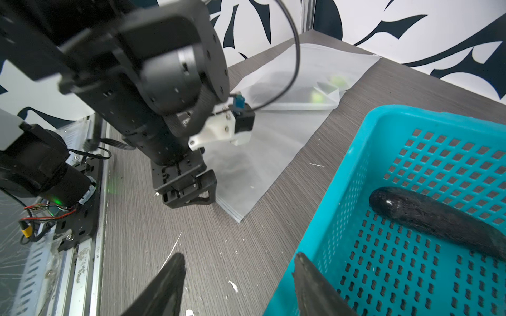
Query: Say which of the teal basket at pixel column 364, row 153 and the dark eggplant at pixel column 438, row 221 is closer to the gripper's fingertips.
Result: the teal basket
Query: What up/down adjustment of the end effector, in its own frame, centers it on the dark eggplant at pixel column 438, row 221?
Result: down 5.2 cm
